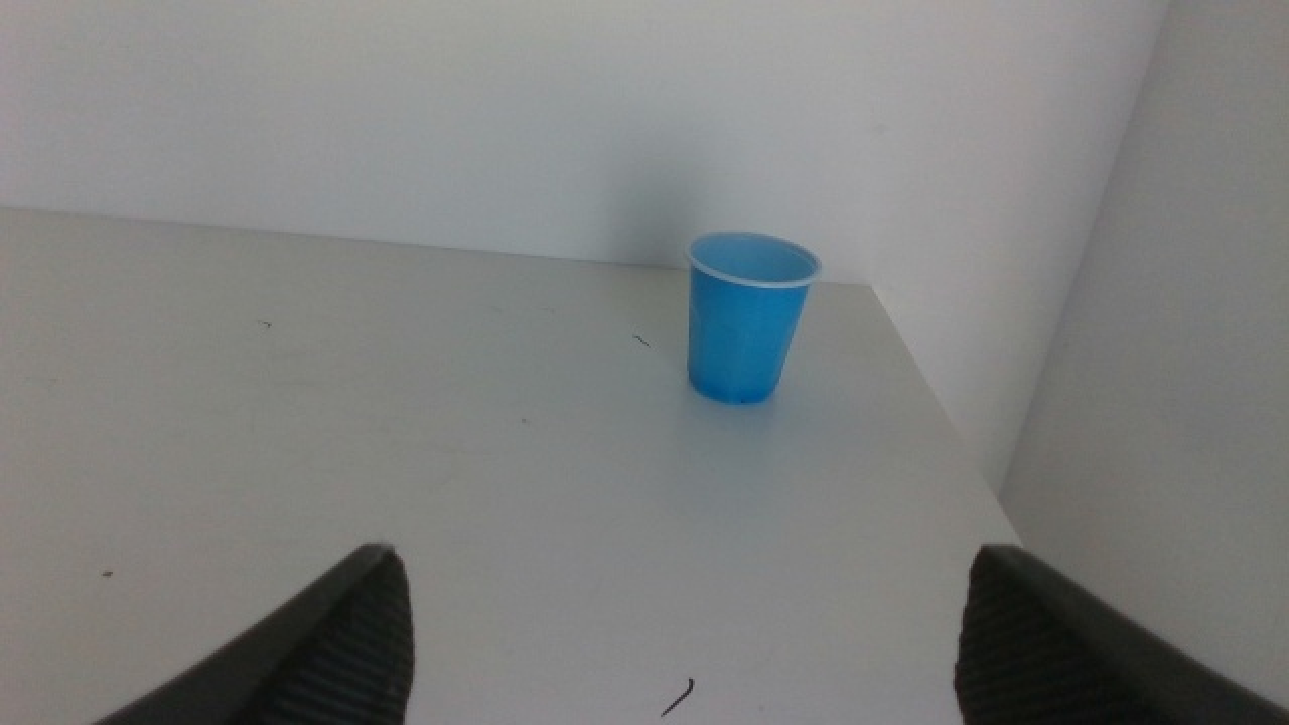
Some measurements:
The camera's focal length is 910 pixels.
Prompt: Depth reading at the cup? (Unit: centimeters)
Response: 46.7 cm

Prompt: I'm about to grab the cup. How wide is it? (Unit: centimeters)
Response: 5.5 cm

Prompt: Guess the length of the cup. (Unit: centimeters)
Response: 9.4 cm

